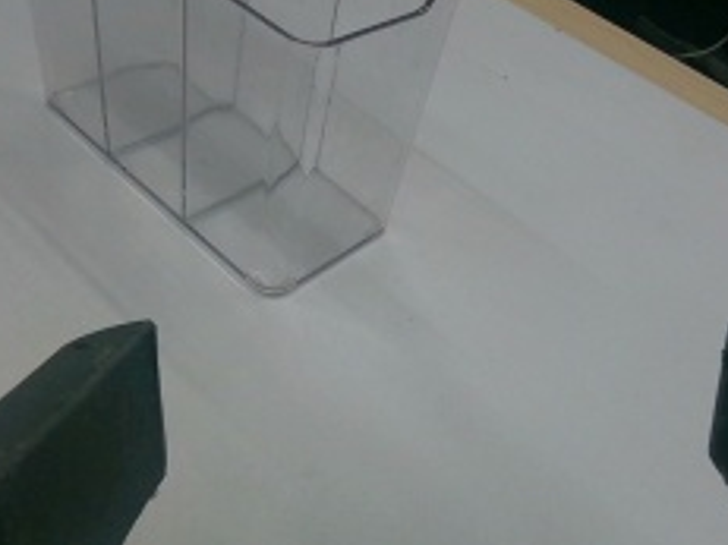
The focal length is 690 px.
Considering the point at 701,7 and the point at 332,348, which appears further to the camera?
the point at 701,7

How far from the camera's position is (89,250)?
21.2cm

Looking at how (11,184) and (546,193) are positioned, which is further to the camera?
(546,193)

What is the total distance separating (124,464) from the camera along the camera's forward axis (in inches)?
3.20

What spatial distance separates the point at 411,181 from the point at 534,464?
0.123 meters

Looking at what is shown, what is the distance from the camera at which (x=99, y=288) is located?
0.203m

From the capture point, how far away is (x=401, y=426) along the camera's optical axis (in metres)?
0.190

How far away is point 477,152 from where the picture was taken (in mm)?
292

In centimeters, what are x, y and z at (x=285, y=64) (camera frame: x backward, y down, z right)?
(-15.9, -4.7, -1.8)

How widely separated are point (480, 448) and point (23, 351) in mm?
127

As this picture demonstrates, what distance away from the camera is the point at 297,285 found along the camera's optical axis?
21.7cm

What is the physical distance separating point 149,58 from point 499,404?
14.1cm

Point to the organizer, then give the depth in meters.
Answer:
(244, 111), 0.175 meters

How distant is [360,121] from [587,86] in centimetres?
21.0

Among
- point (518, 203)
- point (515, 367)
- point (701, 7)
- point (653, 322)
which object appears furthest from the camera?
point (701, 7)

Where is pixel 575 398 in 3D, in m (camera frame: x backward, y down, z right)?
(-0.210, 0.039, 0.066)

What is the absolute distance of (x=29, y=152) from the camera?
23.8 cm

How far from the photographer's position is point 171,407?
180 millimetres
